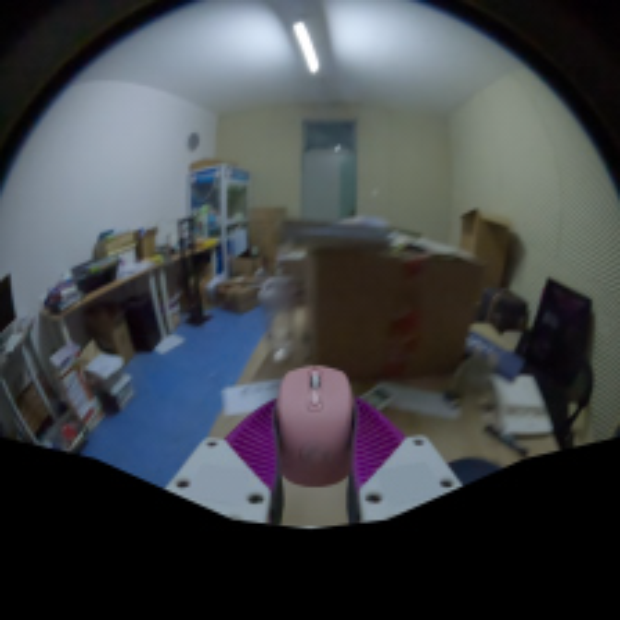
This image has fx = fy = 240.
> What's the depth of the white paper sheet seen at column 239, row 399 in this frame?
about 50.5 centimetres
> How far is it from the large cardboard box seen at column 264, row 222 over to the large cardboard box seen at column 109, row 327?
about 247.7 centimetres
